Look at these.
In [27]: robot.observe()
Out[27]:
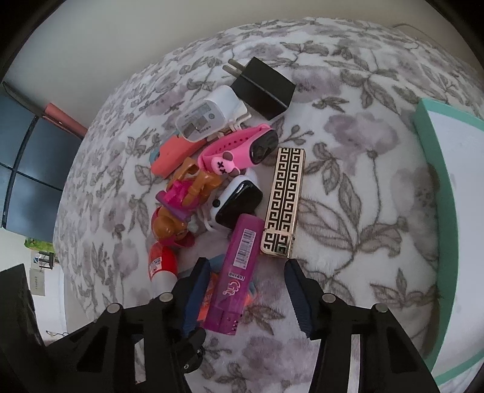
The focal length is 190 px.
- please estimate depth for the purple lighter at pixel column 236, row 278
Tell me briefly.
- About 105 mm from the camera.
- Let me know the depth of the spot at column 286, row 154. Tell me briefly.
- Close to 132 mm.
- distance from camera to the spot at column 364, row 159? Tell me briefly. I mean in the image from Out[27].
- The spot at column 364, row 159 sits about 122 mm away.
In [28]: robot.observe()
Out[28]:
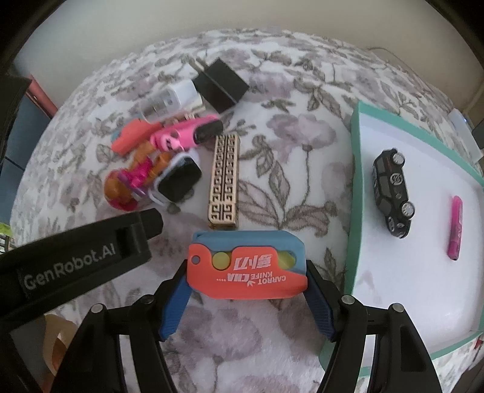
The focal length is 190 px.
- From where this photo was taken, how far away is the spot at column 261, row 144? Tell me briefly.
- The spot at column 261, row 144 sits about 164 mm away.
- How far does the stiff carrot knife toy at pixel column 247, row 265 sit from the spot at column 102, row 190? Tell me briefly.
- My estimate is 191 mm.
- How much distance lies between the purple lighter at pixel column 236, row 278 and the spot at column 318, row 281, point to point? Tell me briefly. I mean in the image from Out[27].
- Just about 57 mm.
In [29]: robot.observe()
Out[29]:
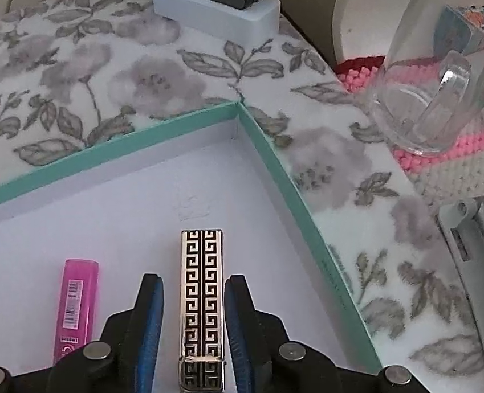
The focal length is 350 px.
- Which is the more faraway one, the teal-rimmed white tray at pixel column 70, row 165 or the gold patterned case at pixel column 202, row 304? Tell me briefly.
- The teal-rimmed white tray, by depth.
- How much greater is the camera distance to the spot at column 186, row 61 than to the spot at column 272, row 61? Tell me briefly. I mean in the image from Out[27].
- by 101 mm
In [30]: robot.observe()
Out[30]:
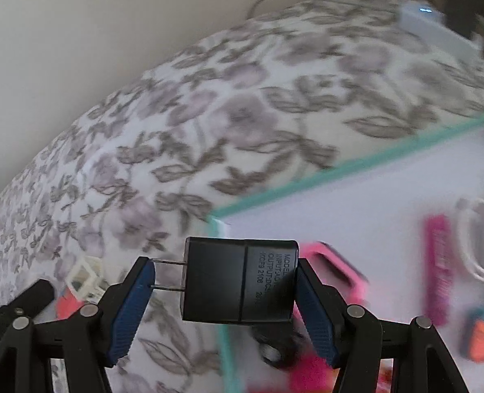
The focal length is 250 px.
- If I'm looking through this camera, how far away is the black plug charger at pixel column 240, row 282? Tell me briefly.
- About 103 mm.
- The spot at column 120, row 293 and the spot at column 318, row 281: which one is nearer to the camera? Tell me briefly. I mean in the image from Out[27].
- Looks like the spot at column 318, row 281.
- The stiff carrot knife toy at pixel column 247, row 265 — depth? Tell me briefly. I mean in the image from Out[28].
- 100 mm, roughly.
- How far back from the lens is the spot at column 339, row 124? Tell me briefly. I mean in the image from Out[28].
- That's 164 mm.
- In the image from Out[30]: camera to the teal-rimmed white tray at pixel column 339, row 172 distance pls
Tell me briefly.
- Estimated at 172 mm.
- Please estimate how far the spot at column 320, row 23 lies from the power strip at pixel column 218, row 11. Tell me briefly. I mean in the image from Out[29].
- 159 mm or so.
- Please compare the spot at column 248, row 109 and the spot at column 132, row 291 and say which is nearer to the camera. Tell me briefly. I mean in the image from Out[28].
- The spot at column 132, row 291, it seems.
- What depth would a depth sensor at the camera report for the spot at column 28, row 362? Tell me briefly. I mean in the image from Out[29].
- Roughly 150 mm.
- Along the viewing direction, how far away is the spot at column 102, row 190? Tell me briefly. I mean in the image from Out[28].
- About 171 mm.
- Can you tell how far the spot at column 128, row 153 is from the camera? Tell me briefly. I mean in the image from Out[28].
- The spot at column 128, row 153 sits about 182 mm away.
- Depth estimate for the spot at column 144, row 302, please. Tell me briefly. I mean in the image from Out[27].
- The depth is 165 mm.
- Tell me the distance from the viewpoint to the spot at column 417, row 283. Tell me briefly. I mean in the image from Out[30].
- I'd estimate 142 mm.
